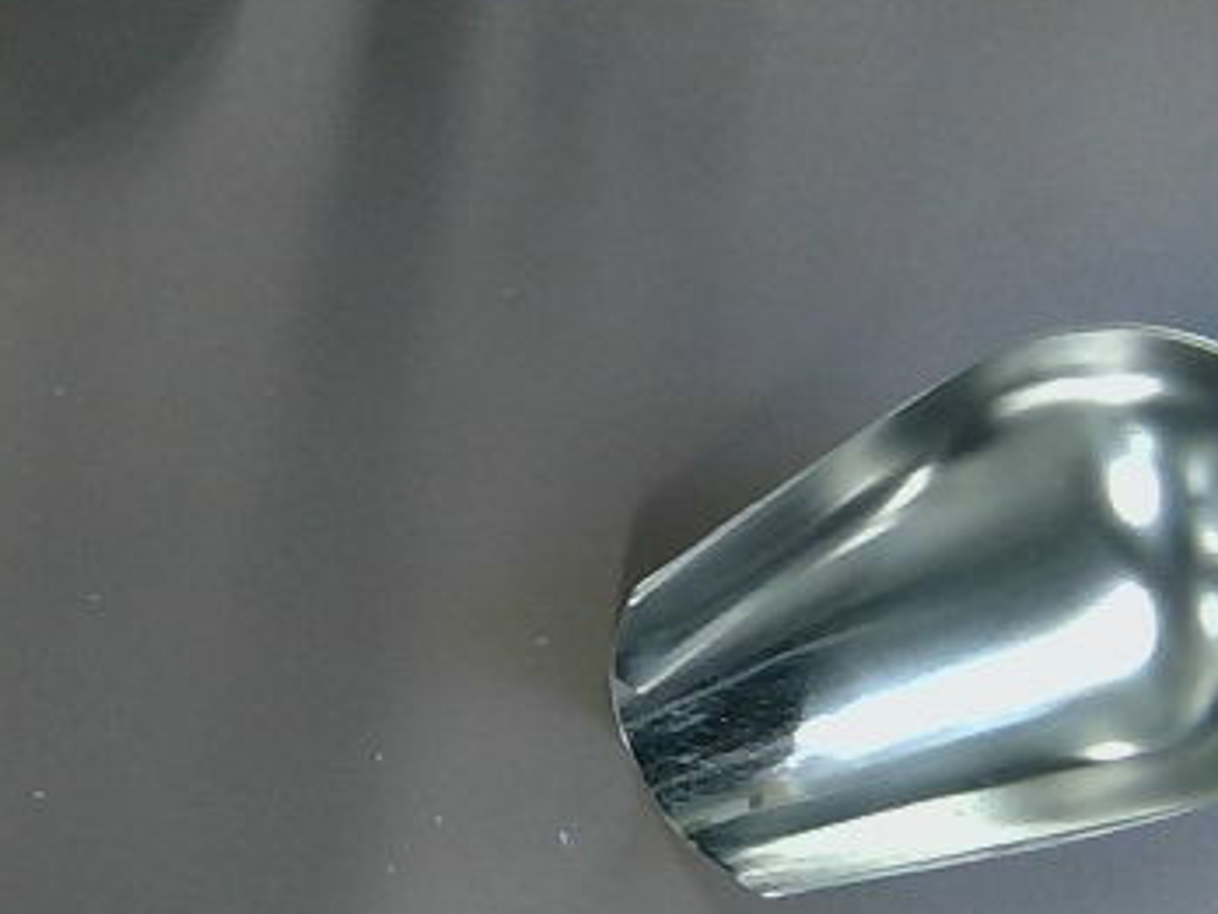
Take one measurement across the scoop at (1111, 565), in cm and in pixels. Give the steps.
Actual size ≈ 10.3 cm
Edge pixels: (1060, 333), (1167, 815)
Apparent size = √((1167 − 1060)² + (815 − 333)²) = 494 px
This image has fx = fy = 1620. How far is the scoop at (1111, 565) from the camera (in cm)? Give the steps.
Depth = focal length × actual size / apparent size = 1620 × 10.3 / 494 = 33.8 cm
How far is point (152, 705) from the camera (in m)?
0.359
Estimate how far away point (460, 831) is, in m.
0.357
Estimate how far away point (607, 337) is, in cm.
36.2
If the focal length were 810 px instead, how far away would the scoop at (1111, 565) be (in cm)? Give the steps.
Depth = focal length × actual size / apparent size = 810 × 10.3 / 494 = 16.9 cm
